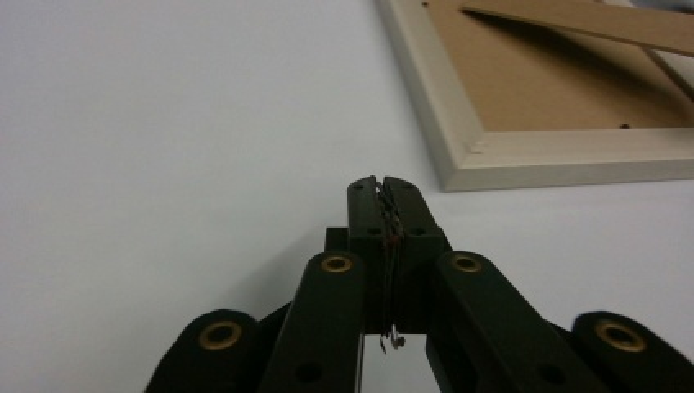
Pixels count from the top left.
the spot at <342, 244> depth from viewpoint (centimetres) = 8.8
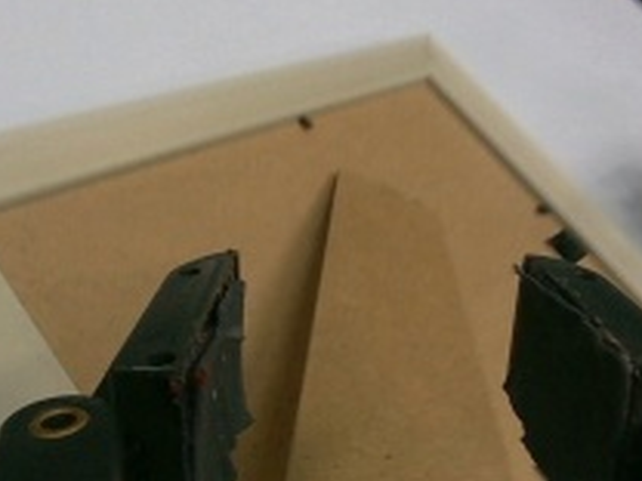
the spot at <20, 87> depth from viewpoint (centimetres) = 23.7
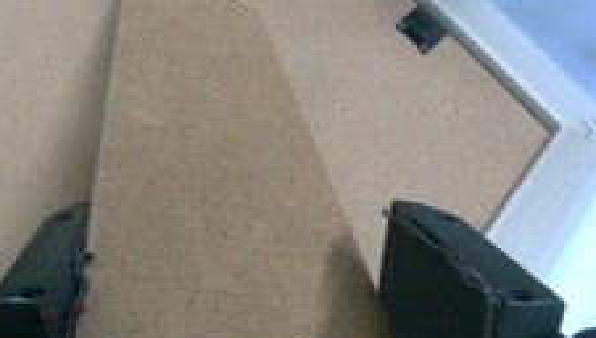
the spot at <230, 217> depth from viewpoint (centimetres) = 9.7
